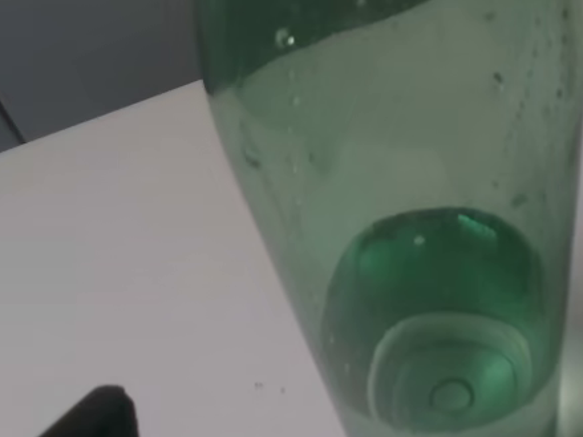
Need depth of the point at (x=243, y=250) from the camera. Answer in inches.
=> 13.4
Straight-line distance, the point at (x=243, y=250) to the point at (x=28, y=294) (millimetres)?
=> 94
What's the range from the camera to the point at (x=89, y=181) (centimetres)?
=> 39.6
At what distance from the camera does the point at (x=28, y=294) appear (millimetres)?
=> 352
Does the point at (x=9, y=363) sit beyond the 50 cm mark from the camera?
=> no
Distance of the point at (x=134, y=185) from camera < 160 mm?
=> no
